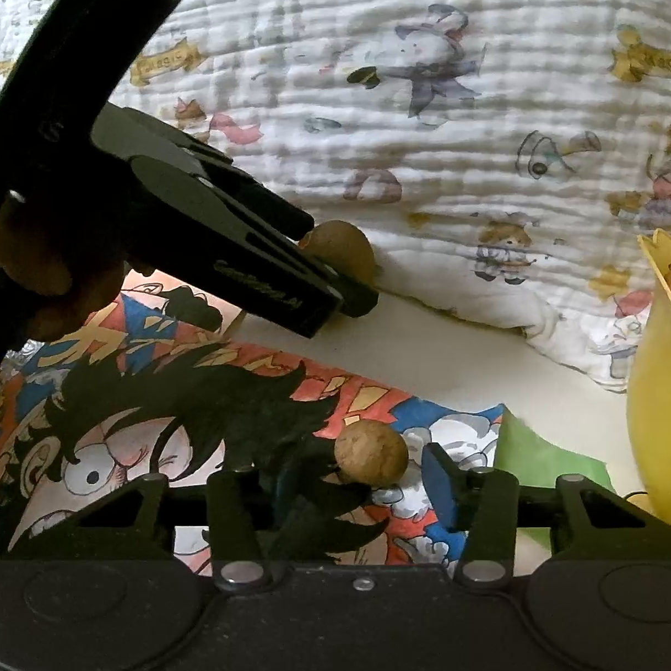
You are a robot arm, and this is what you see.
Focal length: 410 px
[request] distance the bright comic-print mat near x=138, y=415 and the small round tan fruit near x=371, y=451
Use cm.
[reply] 12
[request] Would a 6 cm slot accommodate the small round tan fruit widthwise? Answer yes or no.
[reply] yes
